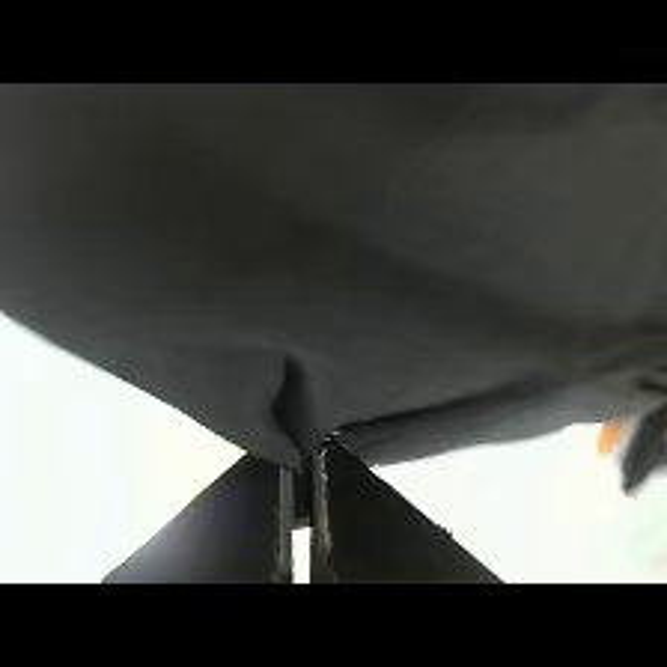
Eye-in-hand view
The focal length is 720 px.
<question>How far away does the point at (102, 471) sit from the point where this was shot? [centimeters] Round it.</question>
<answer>26 cm</answer>
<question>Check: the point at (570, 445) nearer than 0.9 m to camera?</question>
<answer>Yep</answer>
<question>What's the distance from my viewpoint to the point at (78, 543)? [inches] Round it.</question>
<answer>10 in</answer>
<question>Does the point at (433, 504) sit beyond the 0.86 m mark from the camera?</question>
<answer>Nope</answer>
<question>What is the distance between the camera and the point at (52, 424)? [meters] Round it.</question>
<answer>0.24 m</answer>
